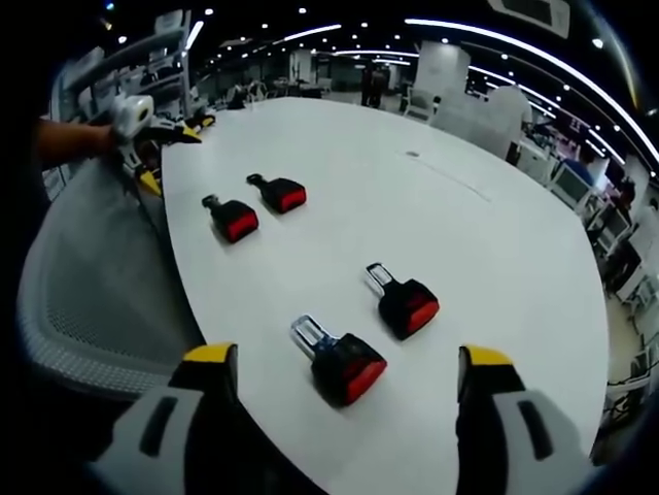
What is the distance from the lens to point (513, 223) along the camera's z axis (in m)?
0.372

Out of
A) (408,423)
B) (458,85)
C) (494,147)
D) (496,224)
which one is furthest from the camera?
(458,85)

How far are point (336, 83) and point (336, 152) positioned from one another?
536.3 cm

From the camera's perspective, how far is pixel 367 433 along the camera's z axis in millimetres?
131

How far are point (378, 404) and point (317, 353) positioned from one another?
0.233 ft

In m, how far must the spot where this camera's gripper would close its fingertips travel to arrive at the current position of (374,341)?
0.079

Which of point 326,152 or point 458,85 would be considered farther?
point 458,85

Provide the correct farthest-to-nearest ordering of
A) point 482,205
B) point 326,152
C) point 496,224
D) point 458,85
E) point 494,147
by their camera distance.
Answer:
1. point 458,85
2. point 494,147
3. point 326,152
4. point 482,205
5. point 496,224

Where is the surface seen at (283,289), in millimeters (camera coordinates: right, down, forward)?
(-56, 41, 227)

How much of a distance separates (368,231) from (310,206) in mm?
99

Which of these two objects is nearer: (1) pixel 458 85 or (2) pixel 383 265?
(2) pixel 383 265

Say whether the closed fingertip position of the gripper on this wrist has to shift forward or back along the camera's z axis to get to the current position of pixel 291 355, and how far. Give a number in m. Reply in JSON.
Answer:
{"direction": "forward", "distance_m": 0.053}

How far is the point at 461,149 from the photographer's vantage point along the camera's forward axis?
0.702 metres

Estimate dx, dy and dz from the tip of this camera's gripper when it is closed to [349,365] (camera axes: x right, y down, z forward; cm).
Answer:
(0.6, 2.4, 2.3)

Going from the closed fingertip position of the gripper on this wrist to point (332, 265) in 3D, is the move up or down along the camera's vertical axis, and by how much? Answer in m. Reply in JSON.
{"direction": "up", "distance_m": 0.045}

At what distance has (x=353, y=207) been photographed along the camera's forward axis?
0.338 m

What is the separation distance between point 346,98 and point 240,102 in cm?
425.0

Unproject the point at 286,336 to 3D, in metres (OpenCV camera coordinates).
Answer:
(-0.046, 0.080, 0.190)

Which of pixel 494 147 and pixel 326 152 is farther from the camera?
pixel 494 147

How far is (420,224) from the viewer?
32.2cm

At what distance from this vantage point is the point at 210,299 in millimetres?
208

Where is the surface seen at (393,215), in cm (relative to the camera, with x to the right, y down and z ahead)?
(9.2, -5.7, 33.3)

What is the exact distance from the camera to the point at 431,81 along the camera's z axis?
3525mm

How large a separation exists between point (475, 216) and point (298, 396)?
0.417m

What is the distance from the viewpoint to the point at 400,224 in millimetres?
319

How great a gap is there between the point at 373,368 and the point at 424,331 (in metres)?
0.081

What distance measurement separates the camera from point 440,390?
0.157 metres
